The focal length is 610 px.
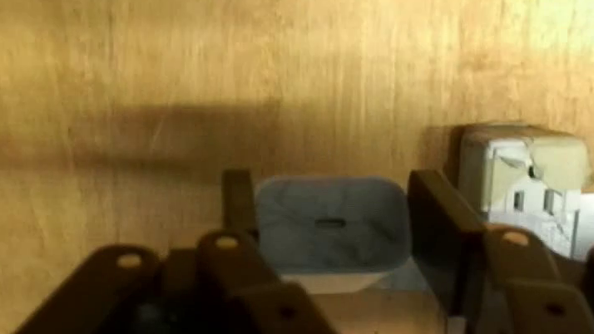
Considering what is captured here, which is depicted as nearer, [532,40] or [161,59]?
[161,59]

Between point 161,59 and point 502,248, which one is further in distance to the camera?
point 161,59

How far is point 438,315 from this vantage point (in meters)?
0.302

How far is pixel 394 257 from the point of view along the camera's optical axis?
0.515 ft

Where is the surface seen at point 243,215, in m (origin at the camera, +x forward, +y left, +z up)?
(0.140, 0.012, -0.011)

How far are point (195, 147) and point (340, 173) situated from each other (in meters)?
0.066

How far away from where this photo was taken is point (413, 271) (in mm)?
295

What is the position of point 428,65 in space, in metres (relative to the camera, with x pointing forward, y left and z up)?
(0.279, -0.058, 0.045)

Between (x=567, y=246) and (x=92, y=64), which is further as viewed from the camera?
(x=567, y=246)

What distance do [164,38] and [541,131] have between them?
0.545 ft

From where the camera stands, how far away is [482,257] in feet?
0.424

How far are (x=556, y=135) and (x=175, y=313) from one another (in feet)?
0.690

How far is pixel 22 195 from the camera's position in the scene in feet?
0.839

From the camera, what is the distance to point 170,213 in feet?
0.883

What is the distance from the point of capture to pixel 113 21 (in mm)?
250

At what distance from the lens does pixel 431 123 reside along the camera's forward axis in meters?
0.284

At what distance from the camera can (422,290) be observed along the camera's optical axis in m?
0.298

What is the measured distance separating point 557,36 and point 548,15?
0.010 m

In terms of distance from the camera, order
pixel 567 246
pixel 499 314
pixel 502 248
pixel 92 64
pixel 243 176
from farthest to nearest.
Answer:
1. pixel 567 246
2. pixel 92 64
3. pixel 243 176
4. pixel 502 248
5. pixel 499 314

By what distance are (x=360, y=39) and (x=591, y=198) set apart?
0.136m

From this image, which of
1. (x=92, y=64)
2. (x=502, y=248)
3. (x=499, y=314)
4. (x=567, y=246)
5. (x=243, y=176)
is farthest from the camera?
(x=567, y=246)

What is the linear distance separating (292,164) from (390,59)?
0.063 metres

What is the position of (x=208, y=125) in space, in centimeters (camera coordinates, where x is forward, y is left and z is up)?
(26.5, 3.9, 1.8)
